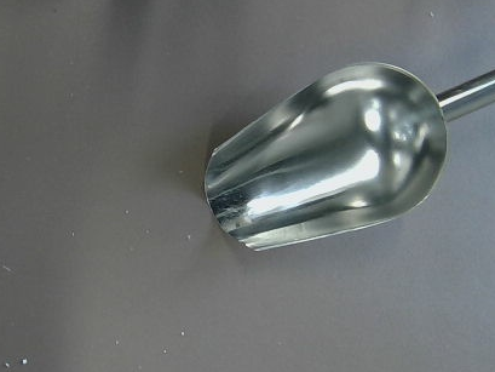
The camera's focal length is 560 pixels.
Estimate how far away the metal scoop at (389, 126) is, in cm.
34.8
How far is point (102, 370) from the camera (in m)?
0.36
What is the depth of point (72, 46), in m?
0.36
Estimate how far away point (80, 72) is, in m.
0.36
